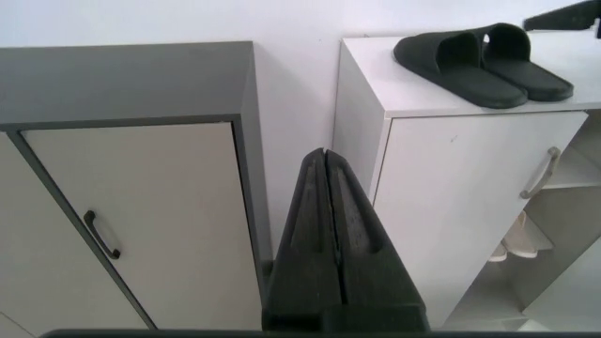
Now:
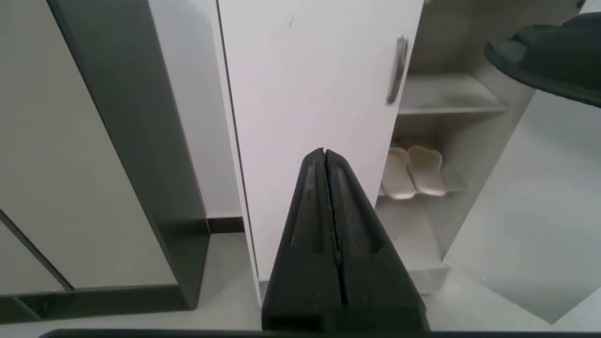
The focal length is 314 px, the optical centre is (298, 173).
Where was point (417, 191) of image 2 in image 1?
[508, 253]
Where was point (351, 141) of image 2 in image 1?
[475, 227]
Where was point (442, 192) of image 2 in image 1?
[534, 253]
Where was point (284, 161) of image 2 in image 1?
[406, 245]
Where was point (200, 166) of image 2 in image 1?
[276, 218]
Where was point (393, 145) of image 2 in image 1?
hidden
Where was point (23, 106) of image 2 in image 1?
[178, 213]
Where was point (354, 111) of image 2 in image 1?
[487, 204]
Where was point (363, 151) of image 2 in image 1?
[483, 234]
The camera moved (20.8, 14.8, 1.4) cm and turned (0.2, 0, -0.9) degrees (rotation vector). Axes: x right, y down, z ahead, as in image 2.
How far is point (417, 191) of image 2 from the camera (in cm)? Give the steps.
Same point in image 1: (508, 253)
Lens distortion: small
Without the rotation = (508, 253) rotated by (-0.2, 0, 0.9) degrees = (507, 257)
Parallax in x = 507 - 417 = 90 px
Pixels from centre = 507 - 298 = 209 px
Depth = (focal length * move right - pixels from centre * move ahead) / parallax = (314 * 20.8 - 209 * 1.4) / 90 = (6531.2 - 292.6) / 90 = 6238.6 / 90 = 69.3 cm
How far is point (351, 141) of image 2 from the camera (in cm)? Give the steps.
Same point in image 1: (475, 227)
Lens distortion: small
Without the rotation = (475, 227) rotated by (-0.2, 0, 0.9) degrees = (474, 231)
Parallax in x = 474 - 351 = 123 px
Pixels from centre = 474 - 298 = 176 px
Depth = (focal length * move right - pixels from centre * move ahead) / parallax = (314 * 20.8 - 176 * 1.4) / 123 = (6531.2 - 246.4) / 123 = 6284.8 / 123 = 51.1 cm
